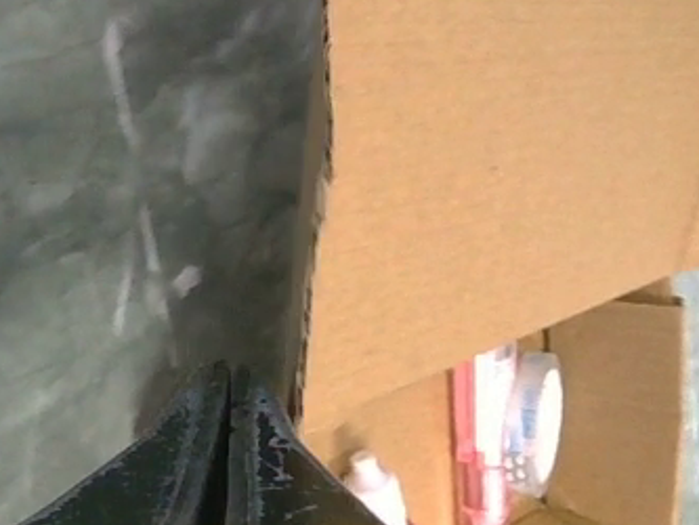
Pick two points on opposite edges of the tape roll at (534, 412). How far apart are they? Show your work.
True size ≈ 4.7 cm
Edge pixels: (523, 493), (543, 354)
Size in pixels = sqrt((543 - 523)^2 + (493 - 354)^2) = 140 px
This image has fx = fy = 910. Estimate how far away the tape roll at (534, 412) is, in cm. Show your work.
Depth = focal length * true size / size in pixels = 910 * 4.7 / 140 = 30.6 cm
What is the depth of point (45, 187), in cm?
19.4
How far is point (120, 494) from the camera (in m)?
0.09
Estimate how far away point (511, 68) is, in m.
0.19
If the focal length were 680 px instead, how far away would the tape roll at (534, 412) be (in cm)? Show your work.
Depth = focal length * true size / size in pixels = 680 * 4.7 / 140 = 22.8 cm
